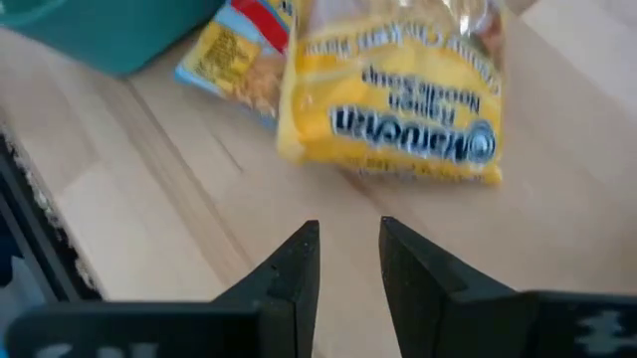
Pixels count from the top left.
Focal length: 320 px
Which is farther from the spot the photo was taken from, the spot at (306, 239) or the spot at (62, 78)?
spot at (62, 78)
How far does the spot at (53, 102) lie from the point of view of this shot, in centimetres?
24.7
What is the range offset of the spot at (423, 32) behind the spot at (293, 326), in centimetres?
10.3
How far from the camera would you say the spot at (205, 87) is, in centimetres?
20.1
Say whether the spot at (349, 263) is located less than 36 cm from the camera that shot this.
Yep.
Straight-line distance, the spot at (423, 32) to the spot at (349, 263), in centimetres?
13.1
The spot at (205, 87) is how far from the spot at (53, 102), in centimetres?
14.2
